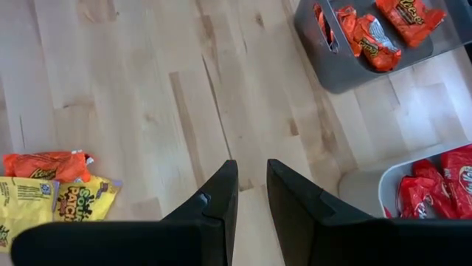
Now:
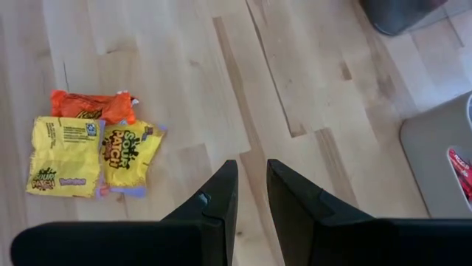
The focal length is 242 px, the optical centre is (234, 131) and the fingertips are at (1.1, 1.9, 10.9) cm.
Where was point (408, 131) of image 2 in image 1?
[346, 184]
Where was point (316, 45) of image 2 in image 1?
[266, 102]
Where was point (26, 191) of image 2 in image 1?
out of view
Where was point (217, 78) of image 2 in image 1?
[172, 134]
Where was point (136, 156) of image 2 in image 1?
[90, 214]
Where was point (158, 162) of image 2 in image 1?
[112, 217]
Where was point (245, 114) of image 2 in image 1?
[197, 169]
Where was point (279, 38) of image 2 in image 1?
[232, 95]
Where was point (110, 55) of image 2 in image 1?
[68, 109]
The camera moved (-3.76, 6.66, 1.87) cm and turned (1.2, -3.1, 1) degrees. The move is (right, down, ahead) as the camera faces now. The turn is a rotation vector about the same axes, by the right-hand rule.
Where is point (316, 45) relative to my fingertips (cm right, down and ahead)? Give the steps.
Match in image 1: (266, 102)
Lens distortion: small
With the camera's turn undone = (266, 102) rotated by (-1.2, 3.1, -1) degrees = (279, 106)
Disparity in y = 106 - 45 = 61 px
Pixels from centre = 106 - 131 = -25 px
Depth = (focal length × move down - pixels from centre × move ahead) / disparity = (242 × 6.66 - (-25) × 1.87) / 61 = (1611.72 - (-46.75)) / 61 = 1658.47 / 61 = 27.2 cm
Right of the camera = (x - centre x) × depth / focal length = (316 - 234) × 27.2 / 242 = 9.2 cm
Down from the camera = (y - centre y) × depth / focal length = (45 - 131) × 27.2 / 242 = -9.7 cm
Offset = (right, down, depth) - fingertips = (9.2, -9.7, 27.2) - (1.1, 1.9, 10.9) = (8.1, -11.6, 16.3) cm
Between the fingers? no
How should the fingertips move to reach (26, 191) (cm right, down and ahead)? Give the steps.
Match in image 1: out of view, so can't triangulate
Depth ≈ 22.0 cm
Right of the camera ≈ -19.2 cm
Down from the camera ≈ 5.5 cm
Offset = (right, down, depth) - fingertips = (-19.2, 5.5, 22.0) - (1.1, 1.9, 10.9) = (-20.3, 3.6, 11.1) cm
Between the fingers? no
